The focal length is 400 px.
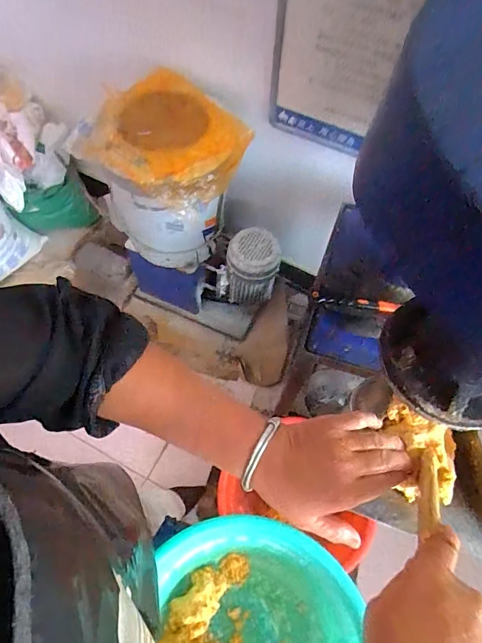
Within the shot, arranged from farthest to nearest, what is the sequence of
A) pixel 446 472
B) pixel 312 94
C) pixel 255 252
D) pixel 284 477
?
1. pixel 255 252
2. pixel 312 94
3. pixel 446 472
4. pixel 284 477

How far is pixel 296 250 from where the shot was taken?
1459mm

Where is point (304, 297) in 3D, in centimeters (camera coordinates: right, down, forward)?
(24.4, -9.3, 154.3)

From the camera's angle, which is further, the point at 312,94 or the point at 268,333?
the point at 268,333

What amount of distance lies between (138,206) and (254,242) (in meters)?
0.37

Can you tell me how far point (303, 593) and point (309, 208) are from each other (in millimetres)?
1042

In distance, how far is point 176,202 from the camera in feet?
3.08

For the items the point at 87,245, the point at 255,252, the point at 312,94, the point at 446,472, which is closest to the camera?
the point at 446,472

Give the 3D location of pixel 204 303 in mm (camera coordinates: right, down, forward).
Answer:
(-137, -66, 1502)

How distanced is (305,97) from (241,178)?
12.75 inches

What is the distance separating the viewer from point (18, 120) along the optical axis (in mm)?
1299

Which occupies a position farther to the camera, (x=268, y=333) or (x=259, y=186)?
(x=268, y=333)

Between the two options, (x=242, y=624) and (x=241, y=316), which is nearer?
(x=242, y=624)

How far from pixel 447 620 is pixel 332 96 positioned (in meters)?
0.99

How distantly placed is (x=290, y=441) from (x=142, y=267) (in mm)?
1312

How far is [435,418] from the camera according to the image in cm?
38.2

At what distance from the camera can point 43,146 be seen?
4.601ft

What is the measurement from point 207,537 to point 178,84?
3.245 ft

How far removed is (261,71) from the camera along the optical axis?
3.973 feet

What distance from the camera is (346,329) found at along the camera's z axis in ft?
2.67

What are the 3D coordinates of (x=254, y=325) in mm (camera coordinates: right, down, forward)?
(52, 14, 1537)

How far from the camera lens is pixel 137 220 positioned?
44.55 inches

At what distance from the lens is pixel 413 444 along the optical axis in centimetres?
39.4
